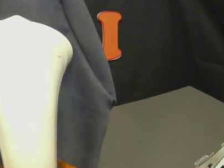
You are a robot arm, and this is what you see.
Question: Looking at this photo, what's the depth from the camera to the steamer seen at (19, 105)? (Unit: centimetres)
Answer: It's roughly 9.5 centimetres from the lens.

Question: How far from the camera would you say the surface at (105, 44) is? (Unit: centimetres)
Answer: The camera is 101.4 centimetres from the surface at (105, 44).

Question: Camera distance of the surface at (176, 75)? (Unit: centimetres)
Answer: 144.4 centimetres or so.

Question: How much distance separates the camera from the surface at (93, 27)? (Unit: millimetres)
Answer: That's 212 millimetres.

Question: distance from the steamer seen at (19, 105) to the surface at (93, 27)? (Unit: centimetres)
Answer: Straight line: 15.5 centimetres.

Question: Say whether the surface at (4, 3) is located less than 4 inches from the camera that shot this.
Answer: nope

